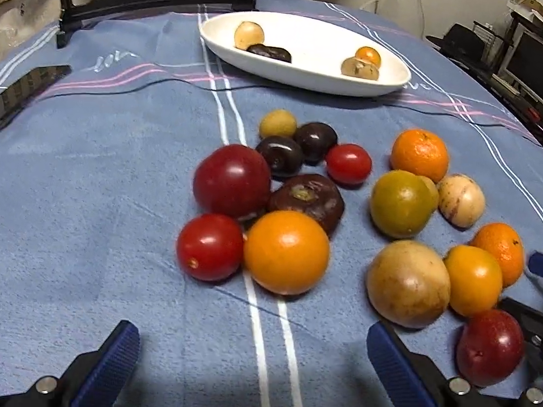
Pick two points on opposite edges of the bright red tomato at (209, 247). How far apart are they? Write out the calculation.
Actual span ≈ 3.0 cm
Opposite edges: (209, 214), (209, 281)
Span in the image = 281 − 214 = 67 px
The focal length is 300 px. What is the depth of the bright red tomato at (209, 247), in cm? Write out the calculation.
Distance = focal length × actual span ÷ span in the image = 300 × 3.0 ÷ 67 = 13.4 cm
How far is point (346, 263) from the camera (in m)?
0.16
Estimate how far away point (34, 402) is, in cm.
5.5
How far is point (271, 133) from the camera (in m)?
0.20
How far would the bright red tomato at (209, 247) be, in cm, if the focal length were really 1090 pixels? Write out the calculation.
Distance = focal length × actual span ÷ span in the image = 1090 × 3.0 ÷ 67 = 48.8 cm
